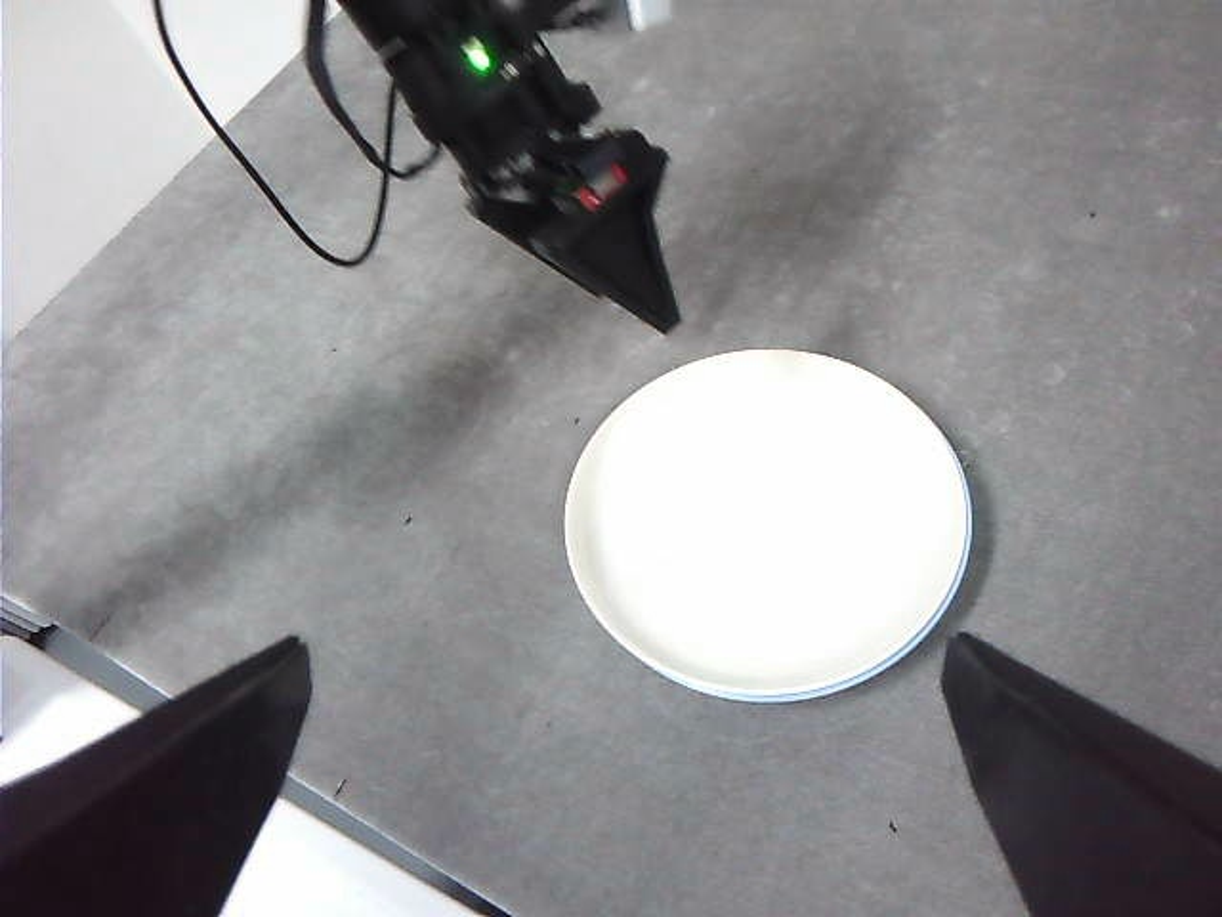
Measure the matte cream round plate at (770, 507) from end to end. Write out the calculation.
True span ≈ 20.8 cm
Edge pixels: (566, 525), (969, 525)
Apparent span = 969 - 566 = 403 px
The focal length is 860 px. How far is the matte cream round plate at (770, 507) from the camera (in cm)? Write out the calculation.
Distance from the camera = focal length × true span / apparent span = 860 × 20.8 / 403 = 44.4 cm
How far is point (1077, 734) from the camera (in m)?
0.091
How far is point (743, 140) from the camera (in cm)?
64.3
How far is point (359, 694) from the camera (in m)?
0.474
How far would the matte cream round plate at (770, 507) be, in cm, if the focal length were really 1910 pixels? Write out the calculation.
Distance from the camera = focal length × true span / apparent span = 1910 × 20.8 / 403 = 98.6 cm
